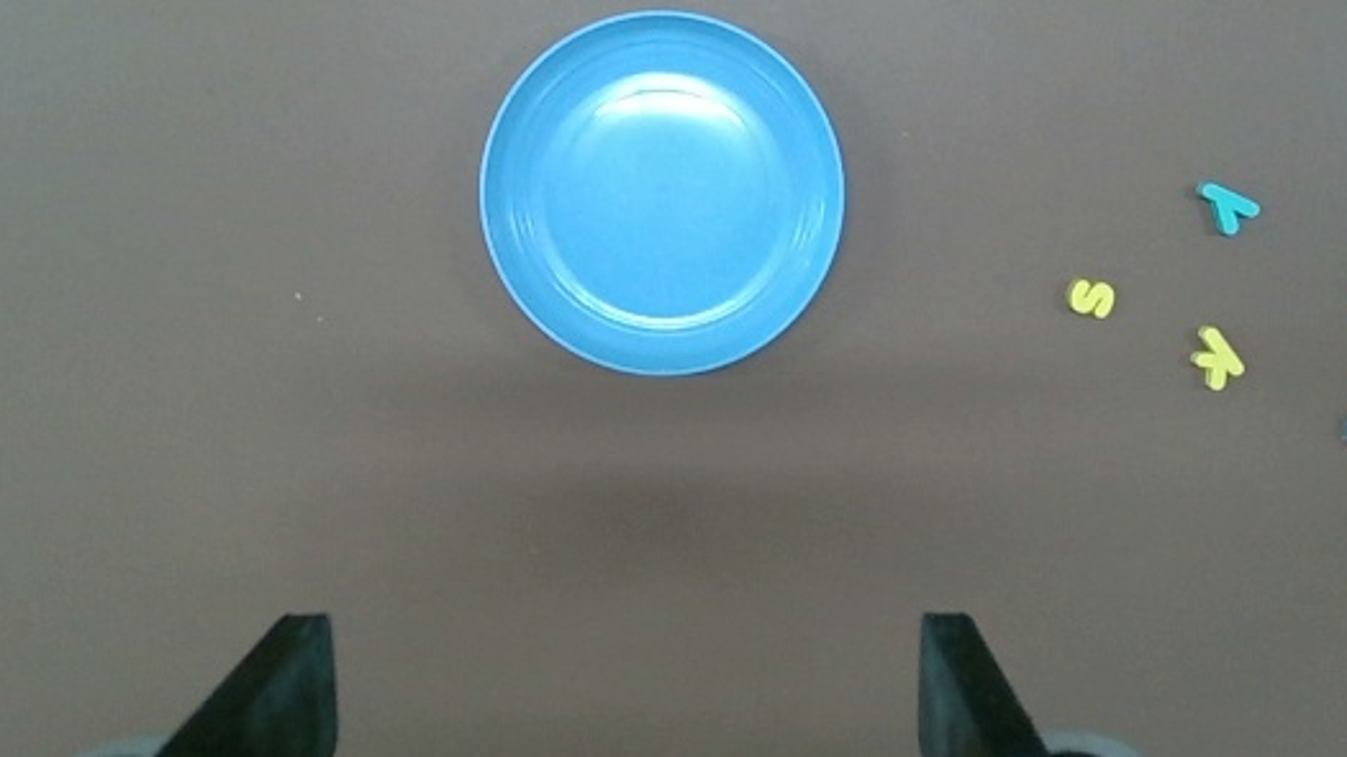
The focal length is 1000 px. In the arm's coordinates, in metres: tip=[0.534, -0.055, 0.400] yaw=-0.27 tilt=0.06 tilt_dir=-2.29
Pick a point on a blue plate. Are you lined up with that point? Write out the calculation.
Blue plate: pixel (660, 173)
Spot straight below the gripper: (694, 269)
Offset right in the image ~ -0.018 m
Offset up in the image ~ 0.053 m
Image right, in the arm's axes = (cos(yaw), sin(yaw)) = (cos(-0.27), sin(-0.27)) = (0.964, -0.267)
Image up, in the arm's axes = (-sin(yaw), cos(yaw)) = (0.267, 0.964)
Move = offset right * image right + offset up * image up = -0.018 * (0.964, -0.267) + 0.053 * (0.267, 0.964) = (-0.003, 0.056) m
Target = tip + move = (0.534, -0.055) + (-0.003, 0.056) = (0.531, 0.001) m
Distance to move = sqrt((-0.003)**2 + 0.056**2) = 0.056 m
Lined up (within 0.02 m)? 0.056 >= 0.02, so no
